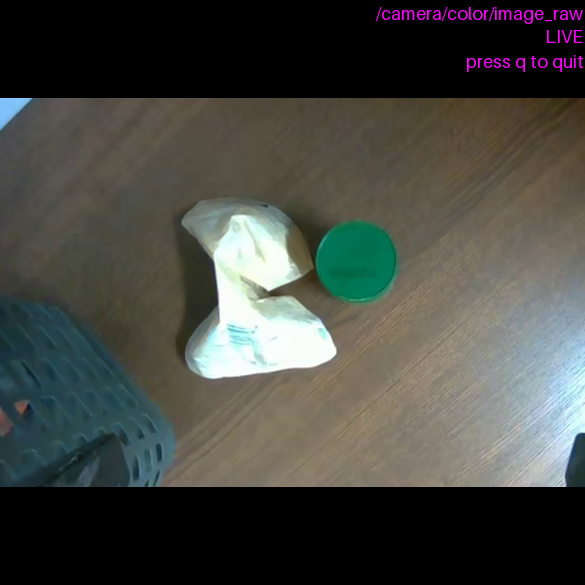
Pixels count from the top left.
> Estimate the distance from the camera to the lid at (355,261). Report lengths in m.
0.347 m
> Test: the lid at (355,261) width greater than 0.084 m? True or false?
False
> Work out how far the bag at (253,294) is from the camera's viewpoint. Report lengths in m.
0.381 m
